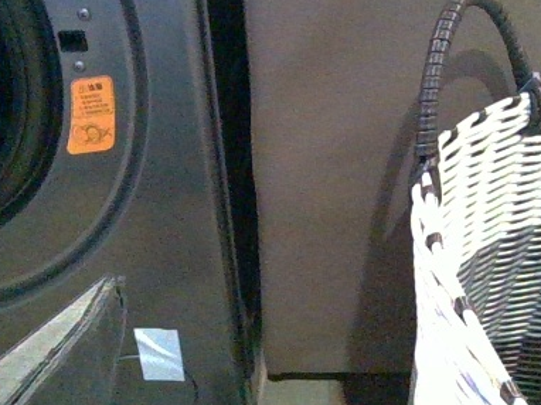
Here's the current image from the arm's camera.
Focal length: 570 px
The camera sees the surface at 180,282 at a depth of 51 centimeters.
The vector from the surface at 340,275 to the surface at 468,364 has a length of 32 centimeters.
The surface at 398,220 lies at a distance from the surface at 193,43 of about 22 centimeters.
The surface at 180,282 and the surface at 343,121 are 21 centimeters apart.
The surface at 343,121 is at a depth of 42 centimeters.
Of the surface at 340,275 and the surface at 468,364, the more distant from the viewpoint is the surface at 340,275.
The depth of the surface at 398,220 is 47 centimeters.
